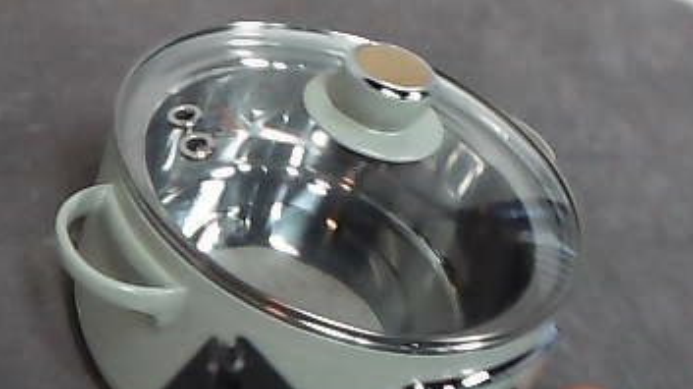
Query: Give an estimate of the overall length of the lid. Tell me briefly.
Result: Around 23.4cm long.
